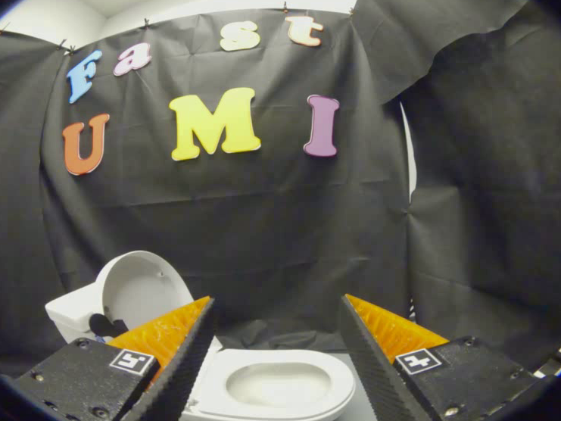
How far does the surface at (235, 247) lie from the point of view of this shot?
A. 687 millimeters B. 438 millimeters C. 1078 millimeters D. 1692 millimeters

C

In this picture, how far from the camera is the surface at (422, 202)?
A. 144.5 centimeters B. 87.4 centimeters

B

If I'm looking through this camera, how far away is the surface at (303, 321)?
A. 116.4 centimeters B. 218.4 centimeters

A

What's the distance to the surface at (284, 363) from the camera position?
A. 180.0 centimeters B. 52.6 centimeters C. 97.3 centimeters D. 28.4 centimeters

B

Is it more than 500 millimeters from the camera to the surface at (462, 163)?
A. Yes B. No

A

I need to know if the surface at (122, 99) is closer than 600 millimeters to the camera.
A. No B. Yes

A

